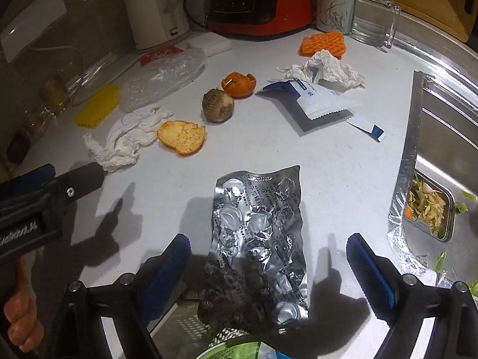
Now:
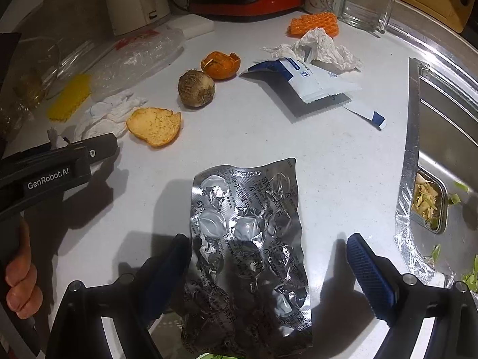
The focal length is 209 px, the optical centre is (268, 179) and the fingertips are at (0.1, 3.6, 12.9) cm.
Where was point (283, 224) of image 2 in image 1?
[288, 218]
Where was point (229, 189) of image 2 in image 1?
[245, 190]
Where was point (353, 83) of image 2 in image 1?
[354, 100]
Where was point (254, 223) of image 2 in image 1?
[265, 218]
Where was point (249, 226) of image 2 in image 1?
[260, 220]
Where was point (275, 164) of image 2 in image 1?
[283, 170]
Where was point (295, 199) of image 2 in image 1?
[298, 198]
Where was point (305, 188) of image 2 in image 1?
[308, 191]
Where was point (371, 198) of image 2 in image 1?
[366, 201]
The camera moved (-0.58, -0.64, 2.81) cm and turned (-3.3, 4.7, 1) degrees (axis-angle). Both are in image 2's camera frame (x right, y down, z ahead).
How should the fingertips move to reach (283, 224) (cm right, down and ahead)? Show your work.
In image 1: (288, 218)
Lens distortion: small
With the camera's turn undone = (288, 218) rotated by (3.3, -4.7, -1) degrees = (271, 205)
Parallax in y = 205 - 224 = -19 px
Pixels from centre = 205 - 179 = 26 px
Depth = (focal length × move down - pixels from centre × move ahead) / parallax = (209 × (-0.64) - 26 × 2.81) / (-19) = (-133.76 - 73.06) / (-19) = -206.82 / (-19) = 10.9 cm
Right of the camera = (x - centre x) × depth / focal length = (283 - 268) × 10.9 / 209 = 0.8 cm
Down from the camera = (y - centre y) × depth / focal length = (224 - 179) × 10.9 / 209 = 2.3 cm
Offset = (right, down, depth) - fingertips = (0.8, 2.3, 10.9) - (0.1, 3.6, 12.9) = (0.7, -1.3, -2.0) cm
If I closed now, would that point be between the fingertips? maybe
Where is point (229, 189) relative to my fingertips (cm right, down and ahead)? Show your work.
In image 1: (245, 190)
Lens distortion: small
With the camera's turn undone = (245, 190) rotated by (3.3, -4.7, -1) degrees = (228, 179)
Parallax in y = 179 - 189 = -10 px
Pixels from centre = 179 - 179 = 0 px
Depth = (focal length × move down - pixels from centre × move ahead) / parallax = (209 × (-0.64) - 0 × 2.81) / (-10) = (-133.76 - 0) / (-10) = -133.76 / (-10) = 13.4 cm
Right of the camera = (x - centre x) × depth / focal length = (229 - 268) × 13.4 / 209 = -2.5 cm
Down from the camera = (y - centre y) × depth / focal length = (189 - 179) × 13.4 / 209 = 0.6 cm
Offset = (right, down, depth) - fingertips = (-2.5, 0.6, 13.4) - (0.1, 3.6, 12.9) = (-2.6, -3.0, 0.5) cm
If I closed now, would that point be between the fingertips? no
